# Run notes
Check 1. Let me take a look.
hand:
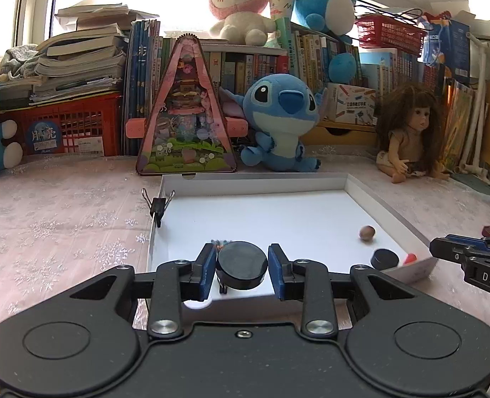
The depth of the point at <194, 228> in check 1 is 31 centimeters.
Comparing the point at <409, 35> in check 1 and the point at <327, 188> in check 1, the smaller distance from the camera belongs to the point at <327, 188> in check 1.
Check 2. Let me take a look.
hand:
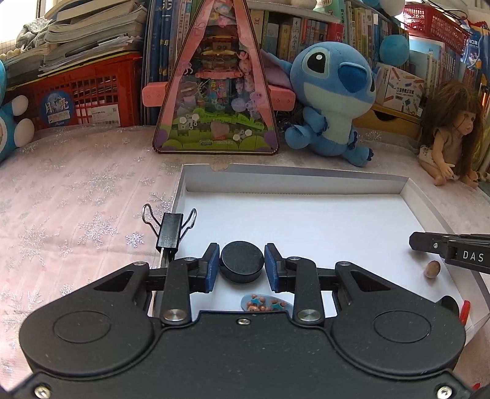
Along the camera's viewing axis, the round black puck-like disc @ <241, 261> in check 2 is 16 centimeters out.
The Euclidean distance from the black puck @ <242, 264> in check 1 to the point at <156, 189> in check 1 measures 29 centimeters.
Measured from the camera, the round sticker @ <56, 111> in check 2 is 32 centimeters away.
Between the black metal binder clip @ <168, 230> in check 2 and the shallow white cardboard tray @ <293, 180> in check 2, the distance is 15 centimeters.
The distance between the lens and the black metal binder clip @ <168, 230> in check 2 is 15 centimeters.
